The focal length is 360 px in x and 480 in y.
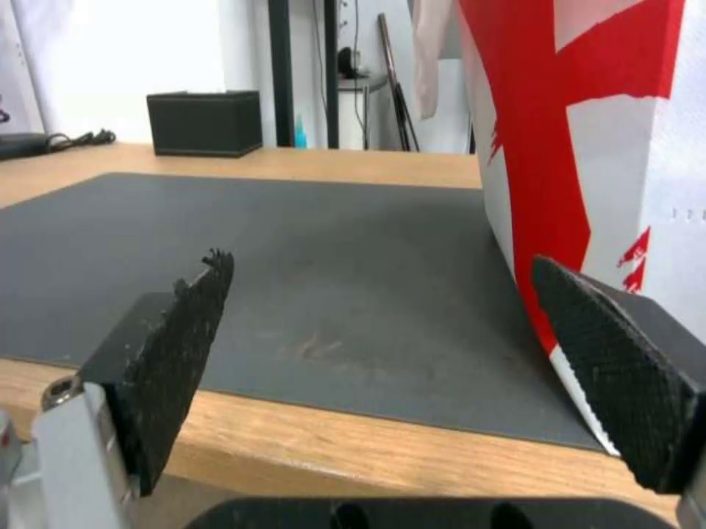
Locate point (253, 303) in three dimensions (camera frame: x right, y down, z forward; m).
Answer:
(-0.083, 0.027, 0.299)

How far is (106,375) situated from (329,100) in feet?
4.762

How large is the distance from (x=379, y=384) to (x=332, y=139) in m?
1.351

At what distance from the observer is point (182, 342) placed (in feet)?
0.300

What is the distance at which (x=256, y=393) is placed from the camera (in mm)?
222

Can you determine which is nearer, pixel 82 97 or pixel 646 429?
pixel 646 429

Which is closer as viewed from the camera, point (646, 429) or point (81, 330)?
point (646, 429)

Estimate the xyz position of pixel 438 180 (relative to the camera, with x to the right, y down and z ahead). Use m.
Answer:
(0.143, -0.100, 0.594)

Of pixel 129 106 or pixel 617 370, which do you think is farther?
pixel 129 106

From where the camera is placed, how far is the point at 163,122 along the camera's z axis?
75.1cm

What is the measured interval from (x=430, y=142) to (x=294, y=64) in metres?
2.006

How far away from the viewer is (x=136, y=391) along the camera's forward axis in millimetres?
74

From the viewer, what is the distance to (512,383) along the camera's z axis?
0.227 meters

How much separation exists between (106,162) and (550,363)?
83.3 cm

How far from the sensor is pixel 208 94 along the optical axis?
2.413ft

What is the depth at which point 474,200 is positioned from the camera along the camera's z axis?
504 mm

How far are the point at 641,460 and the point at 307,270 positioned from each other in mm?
285

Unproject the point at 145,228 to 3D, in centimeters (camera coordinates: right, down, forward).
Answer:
(-25.2, -2.9, 43.3)

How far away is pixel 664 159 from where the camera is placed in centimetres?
15.5

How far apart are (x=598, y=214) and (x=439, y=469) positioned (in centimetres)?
12.6

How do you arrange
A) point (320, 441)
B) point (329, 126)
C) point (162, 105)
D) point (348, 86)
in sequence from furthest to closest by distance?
1. point (348, 86)
2. point (329, 126)
3. point (162, 105)
4. point (320, 441)

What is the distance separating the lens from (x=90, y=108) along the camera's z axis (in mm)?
920

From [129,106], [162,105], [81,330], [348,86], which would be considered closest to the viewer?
[81,330]
